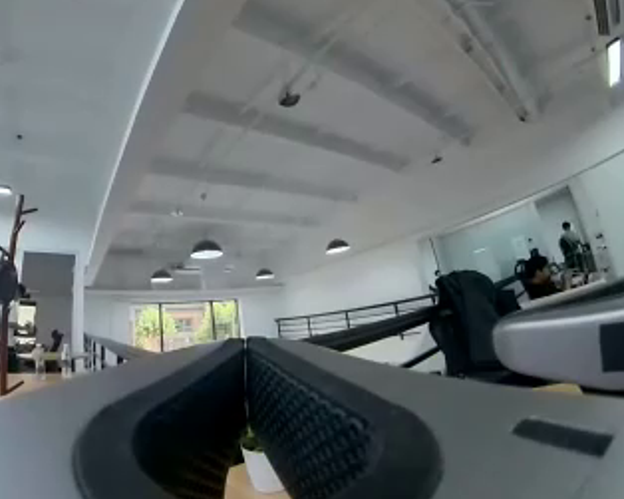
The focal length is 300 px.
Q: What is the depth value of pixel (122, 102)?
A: approximately 2.63 meters
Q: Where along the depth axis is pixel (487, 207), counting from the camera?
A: approximately 5.61 meters
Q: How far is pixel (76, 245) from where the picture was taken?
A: approximately 3.80 meters
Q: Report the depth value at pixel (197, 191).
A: approximately 4.87 meters
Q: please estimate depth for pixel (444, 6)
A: approximately 2.07 meters
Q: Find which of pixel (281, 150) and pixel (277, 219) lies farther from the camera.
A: pixel (277, 219)
